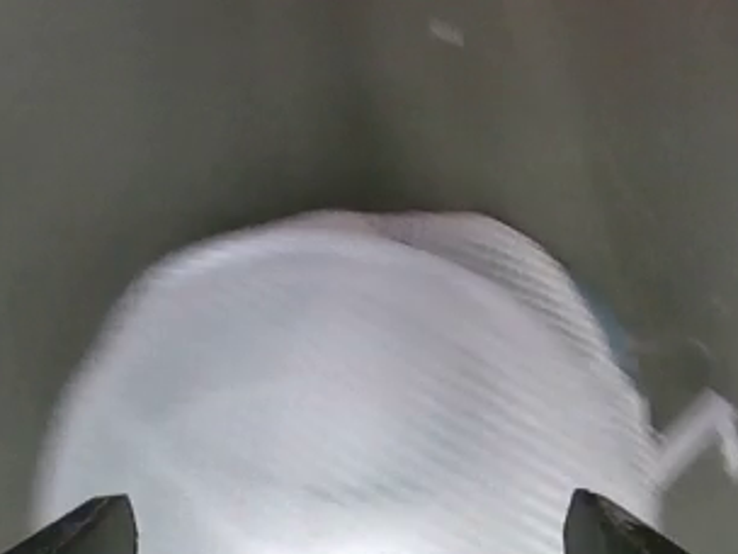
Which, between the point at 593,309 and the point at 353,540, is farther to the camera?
the point at 593,309

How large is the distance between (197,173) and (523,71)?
11.0cm

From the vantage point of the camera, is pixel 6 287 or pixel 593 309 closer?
pixel 6 287

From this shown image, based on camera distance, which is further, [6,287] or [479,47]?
[479,47]

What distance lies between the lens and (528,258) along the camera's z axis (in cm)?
32.1

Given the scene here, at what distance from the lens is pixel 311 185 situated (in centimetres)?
30.7

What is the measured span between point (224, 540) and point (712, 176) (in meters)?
0.215

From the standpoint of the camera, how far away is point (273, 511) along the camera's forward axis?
223 millimetres

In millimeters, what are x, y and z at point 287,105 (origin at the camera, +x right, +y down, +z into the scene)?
(-25, -52, 302)

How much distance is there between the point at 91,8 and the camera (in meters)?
0.287

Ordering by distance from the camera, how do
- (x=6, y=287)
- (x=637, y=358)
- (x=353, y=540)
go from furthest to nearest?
(x=637, y=358) > (x=6, y=287) > (x=353, y=540)

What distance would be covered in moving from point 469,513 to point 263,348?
6.4 centimetres

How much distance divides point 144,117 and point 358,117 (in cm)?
6.6

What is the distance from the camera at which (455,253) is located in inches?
12.49

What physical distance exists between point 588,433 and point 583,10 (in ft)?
0.506

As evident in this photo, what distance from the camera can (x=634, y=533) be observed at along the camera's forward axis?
120mm

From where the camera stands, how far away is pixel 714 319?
13.55 inches

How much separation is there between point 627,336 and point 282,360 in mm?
155

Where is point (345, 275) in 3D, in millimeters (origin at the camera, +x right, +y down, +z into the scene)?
(-6, 0, 235)

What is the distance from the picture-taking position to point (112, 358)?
25.0 cm

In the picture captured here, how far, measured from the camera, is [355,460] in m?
0.222

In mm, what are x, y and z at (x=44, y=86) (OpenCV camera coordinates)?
(-96, -56, 286)

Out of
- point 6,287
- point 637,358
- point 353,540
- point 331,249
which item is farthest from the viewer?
point 637,358
